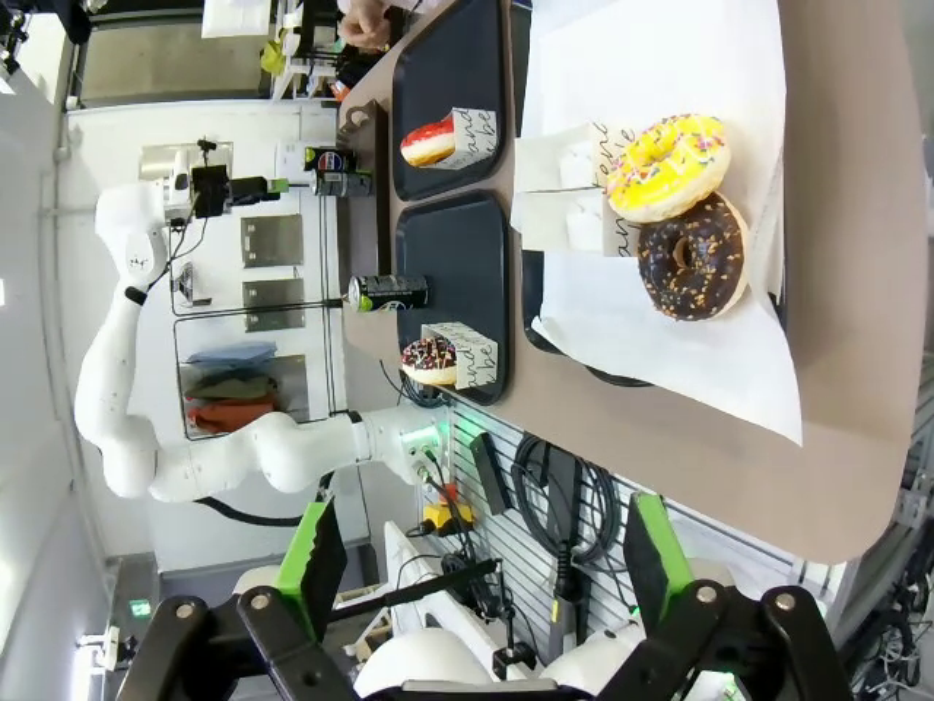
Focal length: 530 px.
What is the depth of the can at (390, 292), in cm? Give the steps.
Actual size: about 11.8 cm
Endpoints: (349, 294), (428, 291)
Size in the image = sqrt((428 - 349)^2 + (294 - 291)^2) = 79 px
Depth = focal length * actual size / size in the image = 530 * 11.8 / 79 = 79.2 cm
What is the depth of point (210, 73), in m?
3.805
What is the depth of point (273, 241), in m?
4.240
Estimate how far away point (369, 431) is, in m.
1.153
